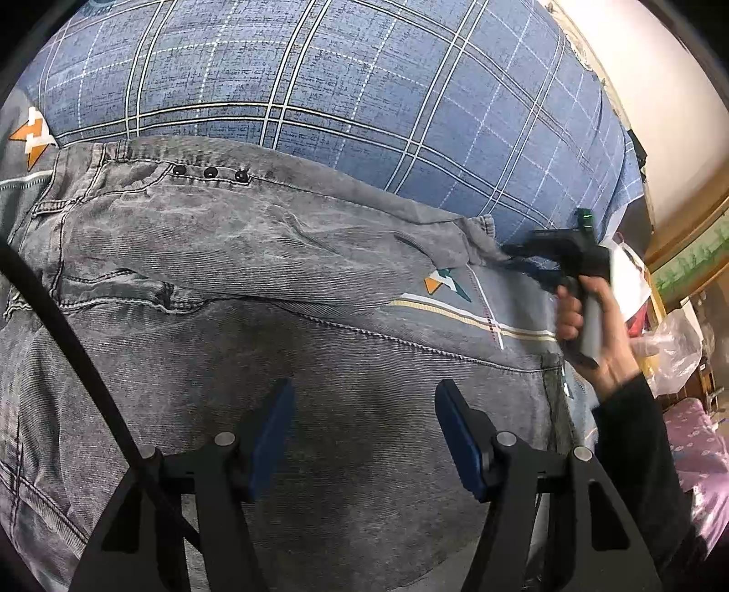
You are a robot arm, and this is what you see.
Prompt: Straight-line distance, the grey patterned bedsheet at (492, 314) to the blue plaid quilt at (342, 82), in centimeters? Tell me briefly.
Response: About 33.0 cm, straight-line.

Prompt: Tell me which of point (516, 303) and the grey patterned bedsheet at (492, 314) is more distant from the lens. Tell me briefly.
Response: Point (516, 303) is further away.

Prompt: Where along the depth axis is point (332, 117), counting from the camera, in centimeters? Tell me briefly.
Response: 25.1 cm.

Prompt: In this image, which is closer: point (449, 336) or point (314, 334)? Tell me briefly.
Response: Point (314, 334), by the look of it.

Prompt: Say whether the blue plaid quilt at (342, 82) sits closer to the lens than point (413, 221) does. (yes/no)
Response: Yes

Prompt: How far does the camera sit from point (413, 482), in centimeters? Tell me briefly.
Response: 17.0 cm from the camera.

